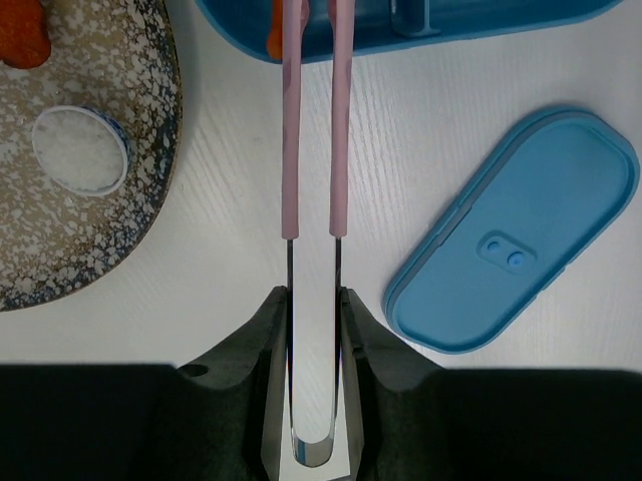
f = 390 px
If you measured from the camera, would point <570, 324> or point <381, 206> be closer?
Point <381, 206>
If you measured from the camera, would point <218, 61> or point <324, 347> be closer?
Point <218, 61>
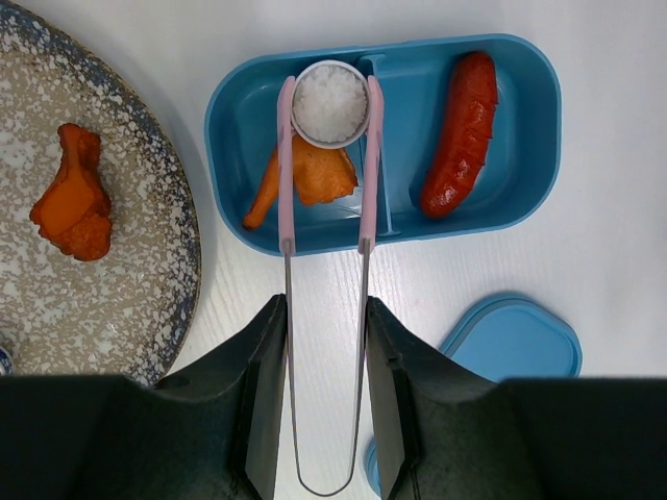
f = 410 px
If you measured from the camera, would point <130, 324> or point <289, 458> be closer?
Point <130, 324>
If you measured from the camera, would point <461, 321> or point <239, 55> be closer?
Point <239, 55>
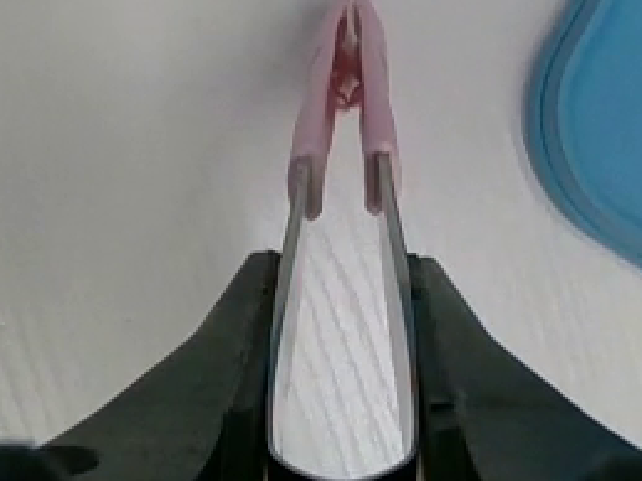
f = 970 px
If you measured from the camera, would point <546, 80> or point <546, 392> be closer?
Point <546, 392>
